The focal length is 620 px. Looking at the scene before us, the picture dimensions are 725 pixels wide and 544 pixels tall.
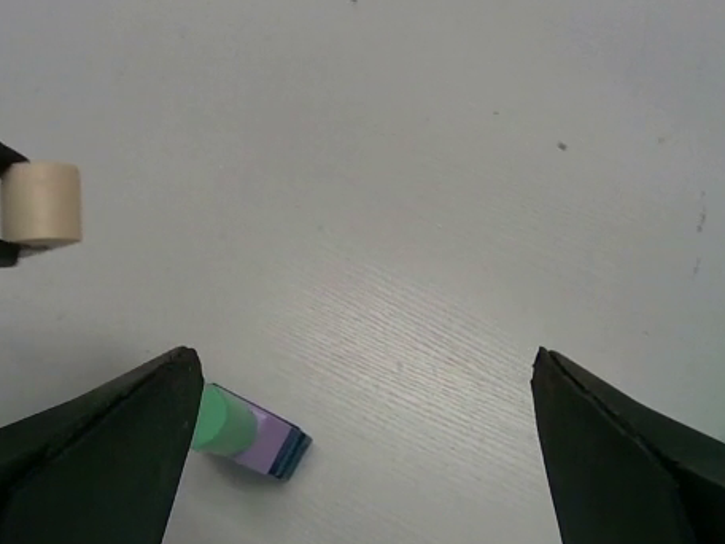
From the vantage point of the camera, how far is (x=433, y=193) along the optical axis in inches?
17.72

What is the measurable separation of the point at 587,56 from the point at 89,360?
429 millimetres

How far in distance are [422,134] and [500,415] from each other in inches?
8.38

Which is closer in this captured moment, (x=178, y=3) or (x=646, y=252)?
(x=646, y=252)

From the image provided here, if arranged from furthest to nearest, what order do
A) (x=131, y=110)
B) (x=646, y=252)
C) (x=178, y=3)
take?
1. (x=178, y=3)
2. (x=131, y=110)
3. (x=646, y=252)

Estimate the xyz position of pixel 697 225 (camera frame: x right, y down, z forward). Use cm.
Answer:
(23.8, -3.3, 43.0)

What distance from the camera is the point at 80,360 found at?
1.383 ft

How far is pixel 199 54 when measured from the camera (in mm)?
504

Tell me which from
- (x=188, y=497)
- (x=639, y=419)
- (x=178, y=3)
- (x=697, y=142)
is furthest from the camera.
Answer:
(x=178, y=3)

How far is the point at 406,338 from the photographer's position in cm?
41.4

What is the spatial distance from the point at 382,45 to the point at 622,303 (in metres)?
0.269

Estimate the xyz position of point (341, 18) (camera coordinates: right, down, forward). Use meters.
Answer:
(-0.017, -0.204, 0.509)

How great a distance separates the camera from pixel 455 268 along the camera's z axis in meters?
0.429

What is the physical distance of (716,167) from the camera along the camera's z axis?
0.445 meters

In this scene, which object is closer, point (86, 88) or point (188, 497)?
point (188, 497)

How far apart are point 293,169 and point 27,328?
21.3 cm

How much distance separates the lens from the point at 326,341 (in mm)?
417

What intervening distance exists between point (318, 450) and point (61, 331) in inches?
7.68

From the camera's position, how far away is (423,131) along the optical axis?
46.8 cm

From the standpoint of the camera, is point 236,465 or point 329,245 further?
point 329,245

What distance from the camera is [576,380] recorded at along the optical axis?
11.7 centimetres

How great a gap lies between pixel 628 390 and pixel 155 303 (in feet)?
1.057

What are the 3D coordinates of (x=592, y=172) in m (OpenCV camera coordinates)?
(0.168, -0.072, 0.449)
